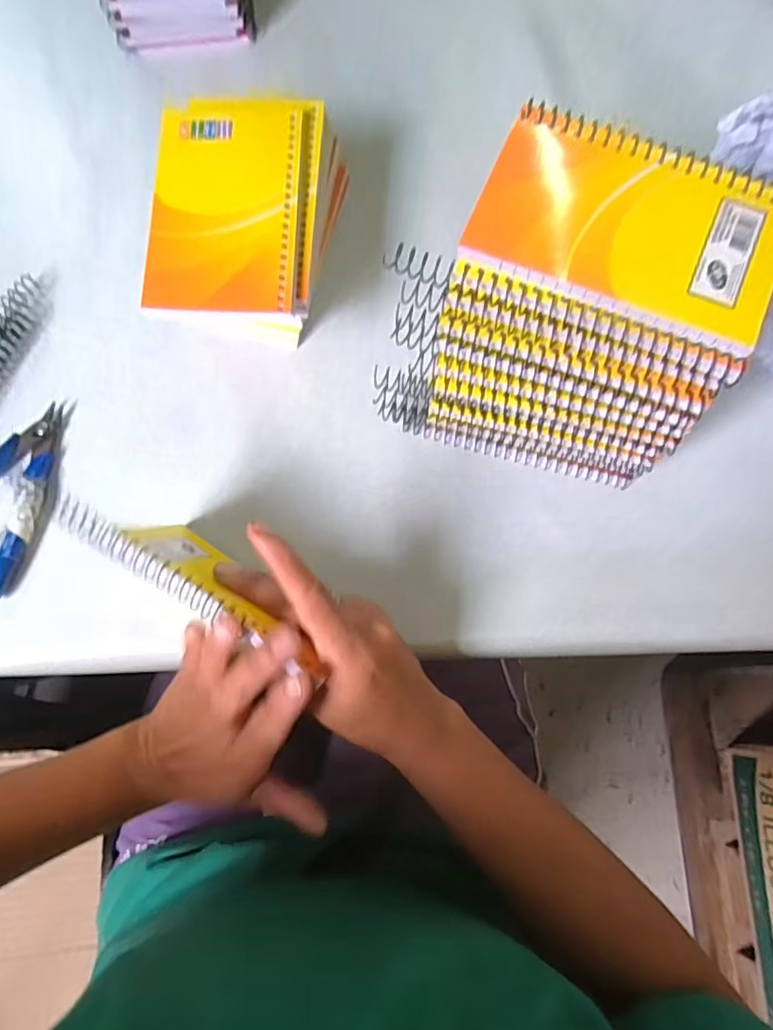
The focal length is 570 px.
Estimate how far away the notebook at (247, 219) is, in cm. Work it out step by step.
Edges: (234, 98), (234, 314)
Physical span ≈ 12.1 cm
Span in the image = 314 − 98 = 216 px
Distance = focal length × physical span / span in the image = 570 × 12.1 / 216 = 31.9 cm
